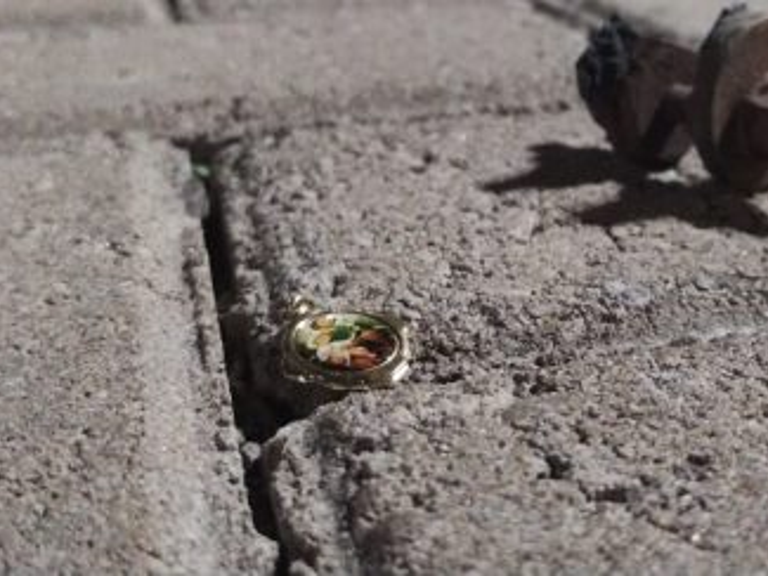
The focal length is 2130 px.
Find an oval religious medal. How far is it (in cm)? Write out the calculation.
Pixel: (343, 348)
Endpoints: (282, 341), (412, 355)
Size in the image = sqrt((412 - 282)^2 + (355 - 341)^2) = 131 px
Real size ≈ 1.7 cm
Depth = focal length * real size / size in the image = 2130 * 1.7 / 131 = 27.6 cm
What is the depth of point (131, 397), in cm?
26.7
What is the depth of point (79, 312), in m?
0.287
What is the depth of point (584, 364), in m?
0.275
